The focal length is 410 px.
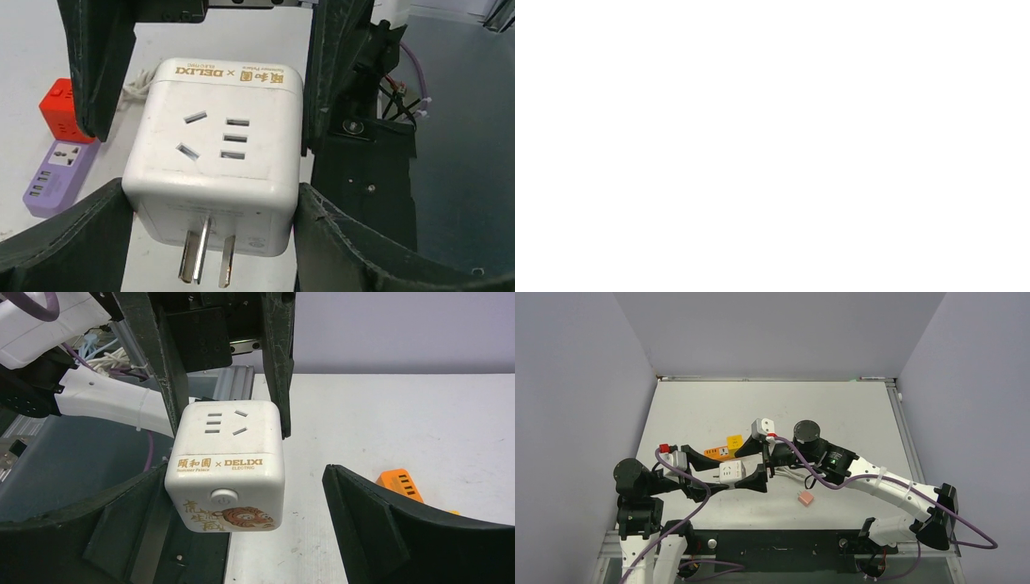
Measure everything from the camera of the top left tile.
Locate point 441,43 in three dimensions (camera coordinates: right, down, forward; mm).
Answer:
(335, -187, 765)

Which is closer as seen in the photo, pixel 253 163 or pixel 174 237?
pixel 253 163

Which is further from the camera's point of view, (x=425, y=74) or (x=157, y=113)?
(x=425, y=74)

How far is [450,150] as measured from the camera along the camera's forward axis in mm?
603

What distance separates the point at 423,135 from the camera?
0.618m

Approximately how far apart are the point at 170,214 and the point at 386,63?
19.24 inches

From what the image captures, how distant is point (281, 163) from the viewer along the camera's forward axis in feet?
0.410

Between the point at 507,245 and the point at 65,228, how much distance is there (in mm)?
554

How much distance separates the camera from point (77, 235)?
90 millimetres

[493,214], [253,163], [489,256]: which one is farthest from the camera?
[493,214]

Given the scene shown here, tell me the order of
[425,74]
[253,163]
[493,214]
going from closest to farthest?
[253,163], [493,214], [425,74]

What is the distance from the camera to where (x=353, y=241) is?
9.1 centimetres

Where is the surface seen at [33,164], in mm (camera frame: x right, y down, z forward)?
(-309, 27, 537)

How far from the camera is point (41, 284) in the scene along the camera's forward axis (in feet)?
0.240

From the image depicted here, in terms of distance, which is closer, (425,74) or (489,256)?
(489,256)

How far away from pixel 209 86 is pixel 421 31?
29.58 inches

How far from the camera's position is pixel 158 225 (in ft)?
0.463

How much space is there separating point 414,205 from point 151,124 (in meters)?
0.477

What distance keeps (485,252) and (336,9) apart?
0.467 m

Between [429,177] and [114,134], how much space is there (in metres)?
0.443

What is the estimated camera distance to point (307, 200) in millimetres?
124

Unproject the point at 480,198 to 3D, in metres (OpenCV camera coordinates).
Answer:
(0.291, 0.068, 0.554)

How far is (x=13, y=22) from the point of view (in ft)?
2.402
